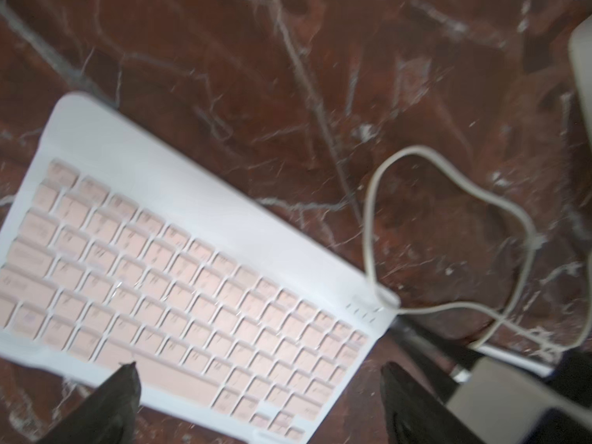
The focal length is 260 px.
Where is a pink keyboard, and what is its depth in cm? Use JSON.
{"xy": [110, 288], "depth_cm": 16.1}
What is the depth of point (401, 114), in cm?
17.0
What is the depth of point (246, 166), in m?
0.160
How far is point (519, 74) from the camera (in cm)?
17.7
